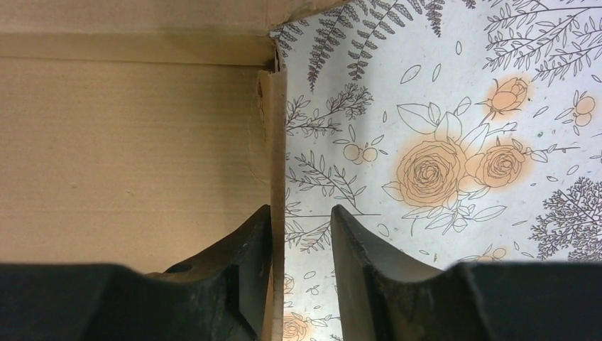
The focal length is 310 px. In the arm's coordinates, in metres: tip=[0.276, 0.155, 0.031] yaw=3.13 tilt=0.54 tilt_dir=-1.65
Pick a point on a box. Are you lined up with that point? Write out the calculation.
Box: at (143, 82)
Where the gripper would land: (301, 190)
Offset right in the image ≈ -0.078 m
Offset up in the image ≈ 0.060 m
Image right, in the arm's axes = (cos(yaw), sin(yaw)) = (cos(3.13), sin(3.13)) = (-1.000, 0.012)
Image up, in the arm's axes = (-sin(yaw), cos(yaw)) = (-0.012, -1.000)
Move = offset right * image right + offset up * image up = -0.078 * (-1.000, 0.012) + 0.060 * (-0.012, -1.000) = (0.077, -0.061) m
New position = tip + move = (0.276, 0.155) + (0.077, -0.061) = (0.353, 0.094) m
Length of the move = sqrt(0.077^2 + (-0.061)^2) = 0.098 m
Lined up (within 0.02 m)? 0.098 >= 0.02, so no
